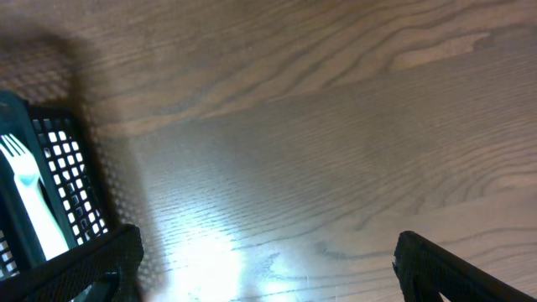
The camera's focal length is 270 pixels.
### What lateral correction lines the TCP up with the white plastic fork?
10.1 inches to the left

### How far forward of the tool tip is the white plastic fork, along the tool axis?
7.0 inches

